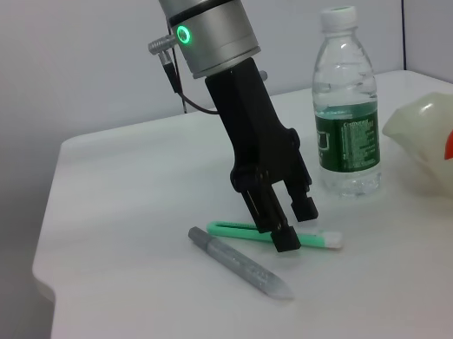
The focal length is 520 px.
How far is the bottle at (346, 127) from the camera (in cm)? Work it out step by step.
True size ≈ 17.6 cm
Edge pixels: (338, 8), (352, 195)
Size in pixels = √((352 - 338)² + (195 - 8)²) = 188 px
Distance from the camera = focal length × true size / size in pixels = 520 × 17.6 / 188 = 48.7 cm
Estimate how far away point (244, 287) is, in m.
0.398
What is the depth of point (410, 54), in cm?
92.4
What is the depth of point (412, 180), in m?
0.529
